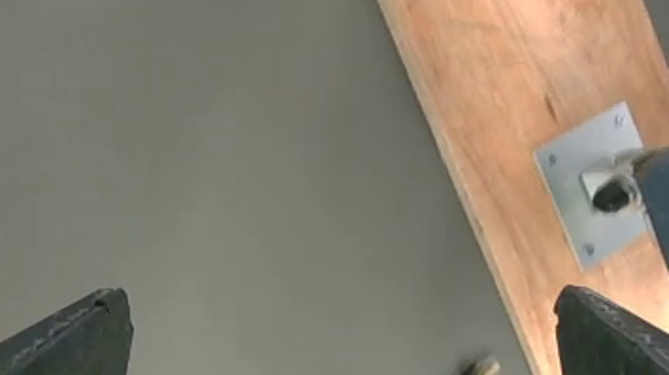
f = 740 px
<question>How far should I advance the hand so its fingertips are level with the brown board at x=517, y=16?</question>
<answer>Approx. 38.2cm.</answer>
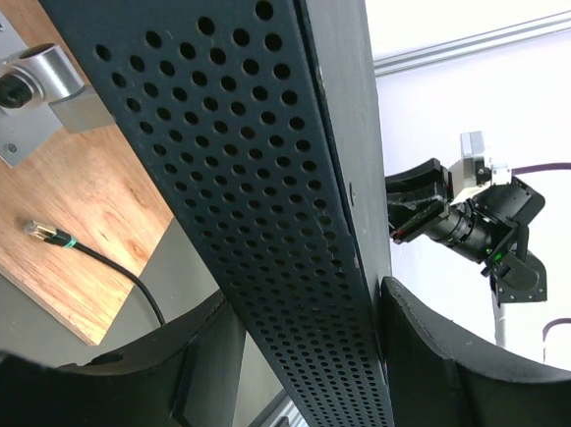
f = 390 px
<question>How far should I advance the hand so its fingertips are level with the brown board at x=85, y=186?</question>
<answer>Approx. 20.5cm.</answer>
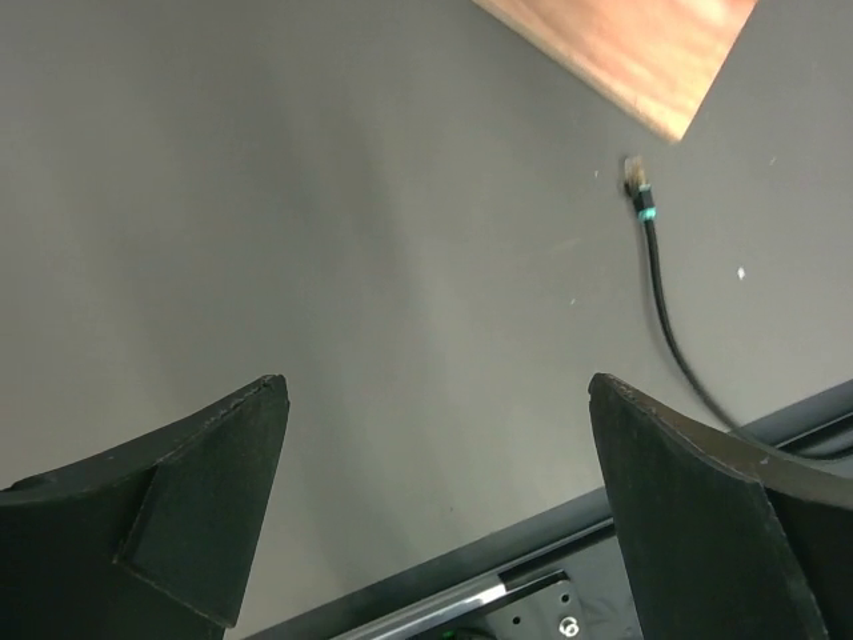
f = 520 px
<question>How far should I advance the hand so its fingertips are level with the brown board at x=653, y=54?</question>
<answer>Approx. 29.3cm.</answer>
